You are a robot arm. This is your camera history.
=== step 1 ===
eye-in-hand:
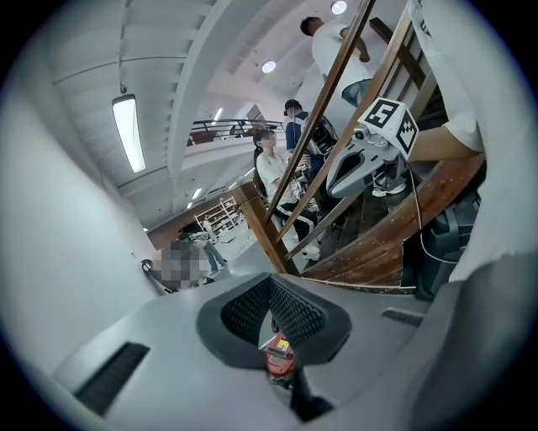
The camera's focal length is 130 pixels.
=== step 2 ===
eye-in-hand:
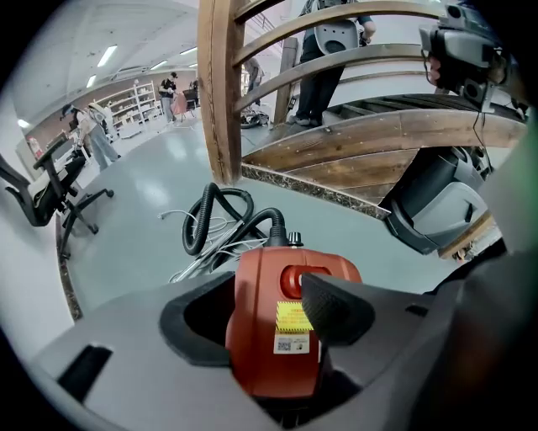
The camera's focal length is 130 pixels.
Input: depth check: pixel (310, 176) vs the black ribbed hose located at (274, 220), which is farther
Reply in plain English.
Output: For pixel (310, 176) versus the black ribbed hose located at (274, 220), the deeper object is pixel (310, 176).
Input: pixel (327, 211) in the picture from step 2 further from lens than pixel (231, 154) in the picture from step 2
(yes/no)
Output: Yes.
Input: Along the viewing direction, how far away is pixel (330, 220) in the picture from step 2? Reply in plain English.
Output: The distance from the camera to pixel (330, 220) in the picture from step 2 comes out to 73 cm.
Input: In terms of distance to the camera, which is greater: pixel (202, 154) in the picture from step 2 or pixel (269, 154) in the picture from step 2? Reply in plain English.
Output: In terms of distance to the camera, between pixel (202, 154) in the picture from step 2 and pixel (269, 154) in the picture from step 2 the larger belongs to pixel (202, 154) in the picture from step 2.
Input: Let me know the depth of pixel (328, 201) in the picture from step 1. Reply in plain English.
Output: Pixel (328, 201) in the picture from step 1 sits 148 cm from the camera.
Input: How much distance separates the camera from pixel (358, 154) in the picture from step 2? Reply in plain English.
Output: The picture puts pixel (358, 154) in the picture from step 2 at a depth of 55 cm.
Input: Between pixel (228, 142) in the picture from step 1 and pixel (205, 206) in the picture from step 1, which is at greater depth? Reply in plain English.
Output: Checking pixel (228, 142) in the picture from step 1 against pixel (205, 206) in the picture from step 1, the farther from the camera turns out to be pixel (205, 206) in the picture from step 1.
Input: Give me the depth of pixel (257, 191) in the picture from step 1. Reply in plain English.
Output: Pixel (257, 191) in the picture from step 1 sits 113 cm from the camera.
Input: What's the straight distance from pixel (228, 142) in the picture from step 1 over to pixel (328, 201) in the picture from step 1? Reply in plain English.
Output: The distance from pixel (228, 142) in the picture from step 1 to pixel (328, 201) in the picture from step 1 is 304 cm.
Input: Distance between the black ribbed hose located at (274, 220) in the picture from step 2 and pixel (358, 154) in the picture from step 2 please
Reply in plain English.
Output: Straight-line distance, the black ribbed hose located at (274, 220) in the picture from step 2 to pixel (358, 154) in the picture from step 2: 60 cm.
